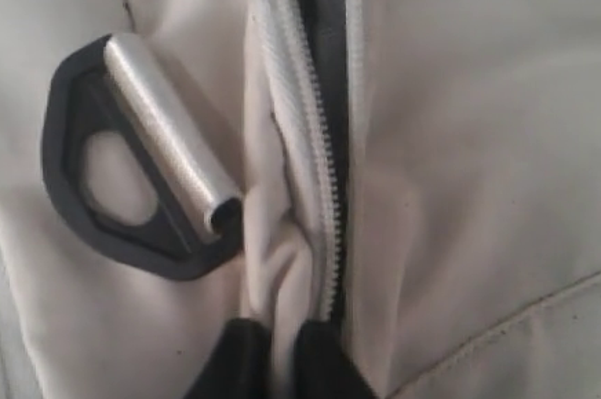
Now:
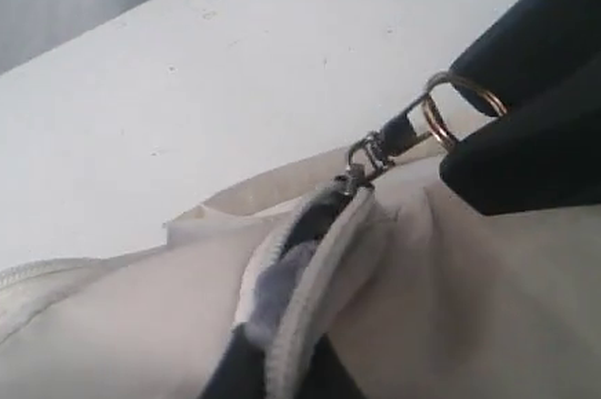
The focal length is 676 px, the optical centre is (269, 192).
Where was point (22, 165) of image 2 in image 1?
out of view
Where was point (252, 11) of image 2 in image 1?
out of view
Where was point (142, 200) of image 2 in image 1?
out of view
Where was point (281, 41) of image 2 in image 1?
out of view
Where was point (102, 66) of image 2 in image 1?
out of view
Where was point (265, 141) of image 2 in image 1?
out of view
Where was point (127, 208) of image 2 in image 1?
out of view
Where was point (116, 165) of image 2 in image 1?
out of view
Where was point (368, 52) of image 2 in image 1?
out of view
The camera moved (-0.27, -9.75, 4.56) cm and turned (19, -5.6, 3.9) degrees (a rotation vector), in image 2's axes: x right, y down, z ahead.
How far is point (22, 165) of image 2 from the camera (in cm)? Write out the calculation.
Match in image 1: out of view, so can't triangulate
Depth ≈ 41.0 cm
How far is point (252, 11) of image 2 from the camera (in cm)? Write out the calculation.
Match in image 1: out of view, so can't triangulate
Depth ≈ 47.5 cm
